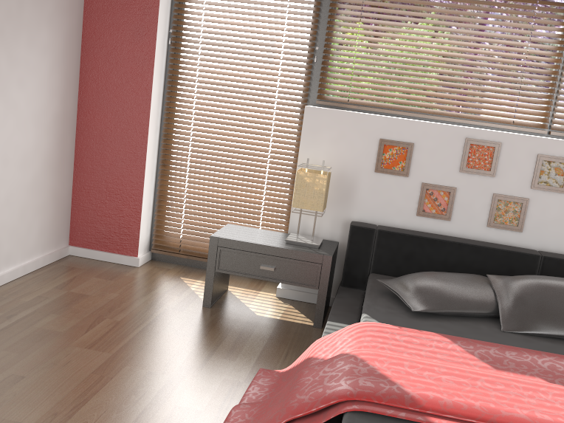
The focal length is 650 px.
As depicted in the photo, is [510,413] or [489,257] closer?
[510,413]

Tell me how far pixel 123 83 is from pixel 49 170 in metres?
0.73

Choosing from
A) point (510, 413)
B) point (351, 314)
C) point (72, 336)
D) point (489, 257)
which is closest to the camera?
point (510, 413)

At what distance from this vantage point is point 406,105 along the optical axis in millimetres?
4155

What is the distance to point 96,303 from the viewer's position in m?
3.59

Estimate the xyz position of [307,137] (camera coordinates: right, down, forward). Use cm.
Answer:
(15, -44, 395)

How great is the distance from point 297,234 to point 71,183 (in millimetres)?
1615

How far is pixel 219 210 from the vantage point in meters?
4.43

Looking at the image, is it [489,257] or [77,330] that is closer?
[77,330]

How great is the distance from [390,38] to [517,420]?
2.69 m

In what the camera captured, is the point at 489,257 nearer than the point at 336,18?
Yes

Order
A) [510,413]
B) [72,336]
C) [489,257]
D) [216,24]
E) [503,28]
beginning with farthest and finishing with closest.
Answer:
[216,24] > [503,28] > [489,257] > [72,336] > [510,413]

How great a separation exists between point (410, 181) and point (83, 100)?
2.15 metres

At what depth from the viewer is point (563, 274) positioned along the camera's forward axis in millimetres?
3638

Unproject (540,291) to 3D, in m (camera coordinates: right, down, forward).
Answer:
(1.24, 0.39, 3.14)

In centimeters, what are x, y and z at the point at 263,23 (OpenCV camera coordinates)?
(-12, -120, 423)

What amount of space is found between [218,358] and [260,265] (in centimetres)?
73

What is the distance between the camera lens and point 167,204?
4463 millimetres

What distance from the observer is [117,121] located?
14.0ft

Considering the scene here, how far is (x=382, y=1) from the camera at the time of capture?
408cm

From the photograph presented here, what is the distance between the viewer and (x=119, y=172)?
4.31 metres

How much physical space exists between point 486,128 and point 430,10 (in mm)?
790

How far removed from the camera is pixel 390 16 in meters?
4.04
